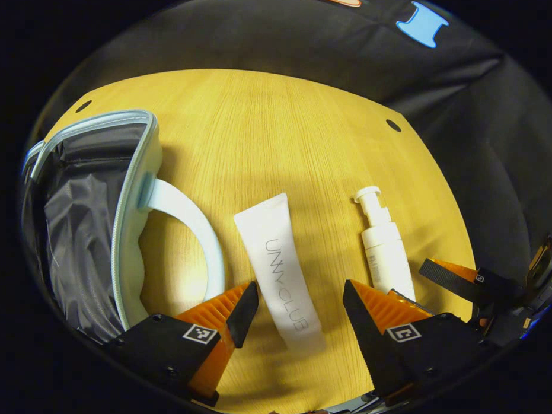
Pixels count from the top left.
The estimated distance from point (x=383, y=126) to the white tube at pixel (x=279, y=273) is 48.7 cm.
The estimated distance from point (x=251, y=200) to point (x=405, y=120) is 68.0 cm.
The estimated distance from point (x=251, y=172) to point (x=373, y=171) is 20.2 cm.
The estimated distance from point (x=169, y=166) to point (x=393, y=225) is 26.8 cm.
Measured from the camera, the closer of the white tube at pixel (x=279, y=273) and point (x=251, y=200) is the white tube at pixel (x=279, y=273).
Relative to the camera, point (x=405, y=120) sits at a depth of 50.6 cm.
